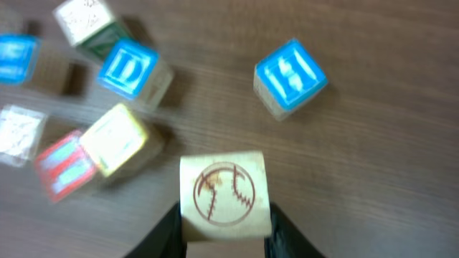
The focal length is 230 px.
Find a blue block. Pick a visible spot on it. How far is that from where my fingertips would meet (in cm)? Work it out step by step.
Where the fingertips would meet: at (226, 213), depth ≈ 9.5 cm
Blue block: at (130, 64), depth ≈ 14.0 cm
Ahead = object depth − fingertip depth = 14.0 − 9.5 = 4.5 cm
Right of the fingertips ≈ -5.8 cm
Down from the fingertips ≈ -7.4 cm
Total distance = √(ahead² + right² + down²) = √(4.5² + (-5.8)² + (-7.4)²) = 10.4 cm
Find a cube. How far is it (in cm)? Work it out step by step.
Position in the image: (290, 79)
Edges: (269, 55), (305, 103)
Span in the image = √((305 − 269)² + (103 − 55)²) = 60 px
Physical span ≈ 3.5 cm
Depth = focal length × physical span ÷ span in the image = 230 × 3.5 ÷ 60 = 13.4 cm
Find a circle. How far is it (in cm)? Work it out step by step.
Position in the image: (228, 170)
Edges: (224, 162), (224, 226)
Span in the image = 226 − 162 = 64 px
Physical span ≈ 2.2 cm
Depth = focal length × physical span ÷ span in the image = 230 × 2.2 ÷ 64 = 7.9 cm
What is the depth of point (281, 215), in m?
0.080
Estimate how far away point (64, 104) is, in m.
0.173
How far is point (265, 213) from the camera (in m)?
0.081
